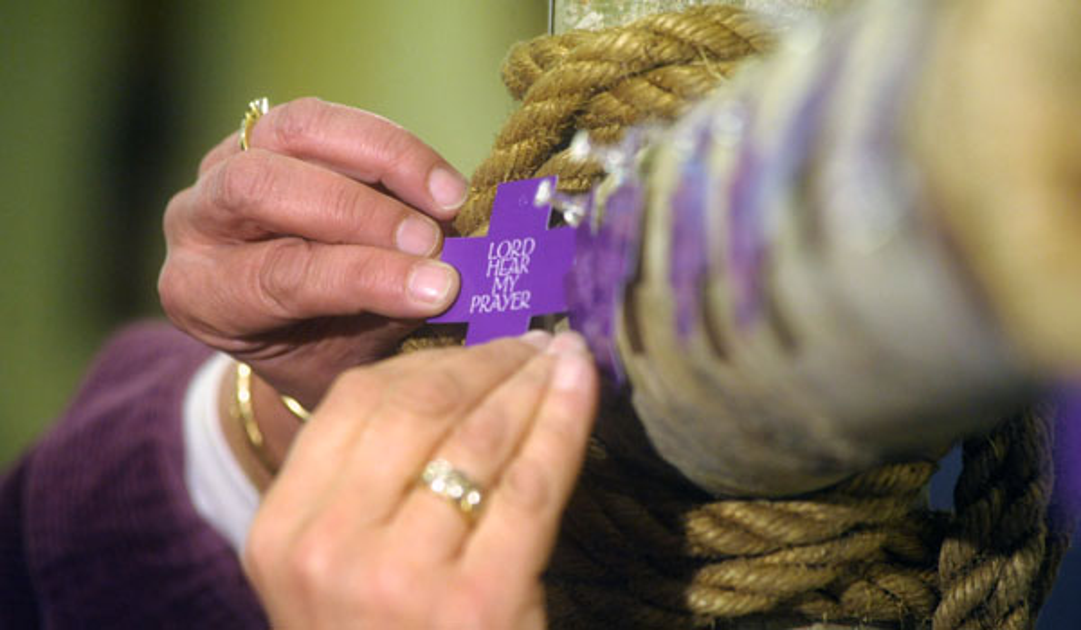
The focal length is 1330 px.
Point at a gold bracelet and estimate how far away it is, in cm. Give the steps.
Position in the image: (251, 418)
Edge pixels: (236, 362), (271, 474)
Size in the image = sqrt((271 - 236)**2 + (474 - 362)**2) = 117 px
Actual size ~ 3.7 cm
Distance from the camera = focal length * actual size / size in the image = 1330 * 3.7 / 117 = 42.1 cm
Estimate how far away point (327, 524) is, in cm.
22.3
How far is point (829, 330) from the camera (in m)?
0.20
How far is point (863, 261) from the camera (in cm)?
19.5
